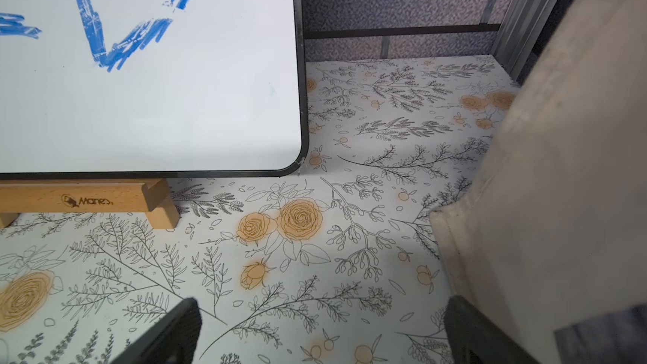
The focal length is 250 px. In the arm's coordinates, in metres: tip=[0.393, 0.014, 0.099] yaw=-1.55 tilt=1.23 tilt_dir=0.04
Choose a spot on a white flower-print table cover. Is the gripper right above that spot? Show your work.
White flower-print table cover: at (305, 260)
Spot straight below the gripper: (327, 356)
Offset right in the image ≈ -0.017 m
Offset up in the image ≈ 0.058 m
Image right, in the arm's axes = (cos(yaw), sin(yaw)) = (cos(-1.55), sin(-1.55)) = (0.021, -1.000)
Image up, in the arm's axes = (-sin(yaw), cos(yaw)) = (1.000, 0.021)
Move = offset right × image right + offset up × image up = -0.017 × (0.021, -1.000) + 0.058 × (1.000, 0.021) = (0.058, 0.018) m
New position = tip + move = (0.393, 0.014) + (0.058, 0.018) = (0.451, 0.032) m
Distance to move = √(0.058² + 0.018²) = 0.061 m
Lined up (within 0.02 m)? 0.061 ≥ 0.02, so no
